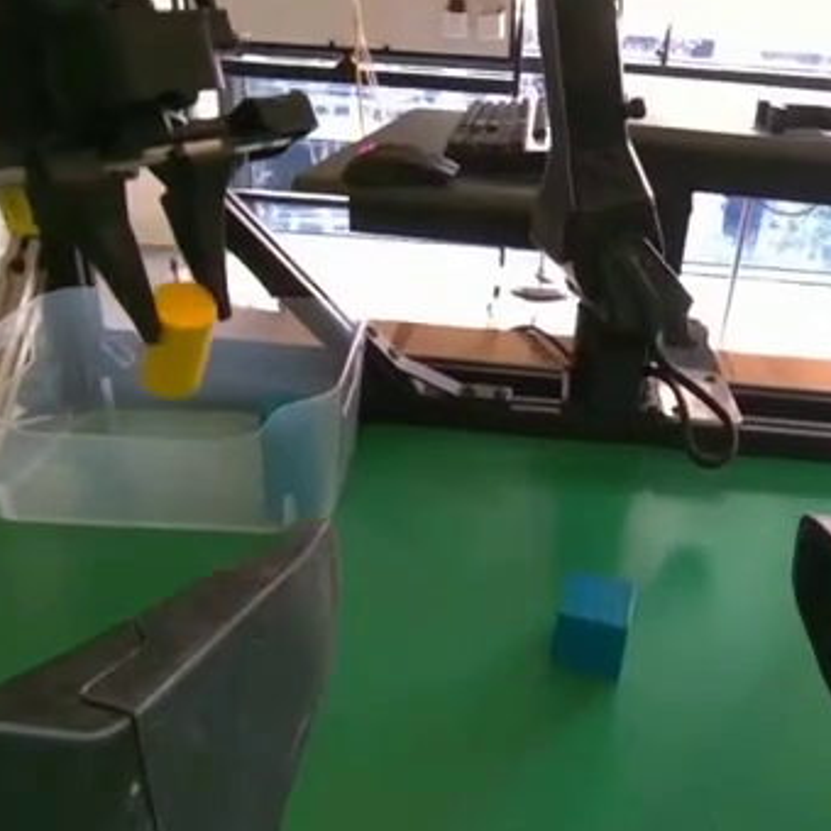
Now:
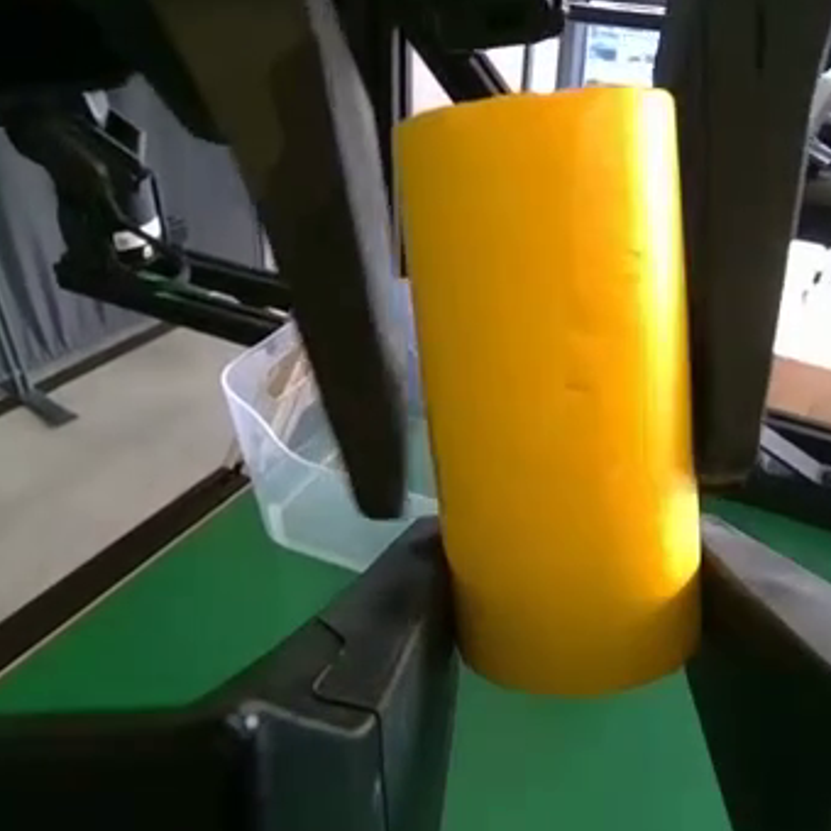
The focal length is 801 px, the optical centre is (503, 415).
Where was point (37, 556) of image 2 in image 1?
out of view
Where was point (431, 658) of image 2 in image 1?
on the gripper
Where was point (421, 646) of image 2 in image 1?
on the gripper
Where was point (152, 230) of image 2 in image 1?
out of view
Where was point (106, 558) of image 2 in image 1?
out of view
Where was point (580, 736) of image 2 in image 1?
hidden
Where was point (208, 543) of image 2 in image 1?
out of view
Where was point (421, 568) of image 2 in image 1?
on the gripper
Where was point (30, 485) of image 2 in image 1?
out of view
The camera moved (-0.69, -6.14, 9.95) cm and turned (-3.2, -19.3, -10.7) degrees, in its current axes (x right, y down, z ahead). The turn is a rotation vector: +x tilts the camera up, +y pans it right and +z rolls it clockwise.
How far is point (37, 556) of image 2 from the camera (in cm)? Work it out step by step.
In image 1: out of view, so can't triangulate
Depth by eye ≈ 150.6 cm
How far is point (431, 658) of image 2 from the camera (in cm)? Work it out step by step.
In image 1: it moves with the camera, so can't triangulate
Depth by eye ≈ 7.9 cm
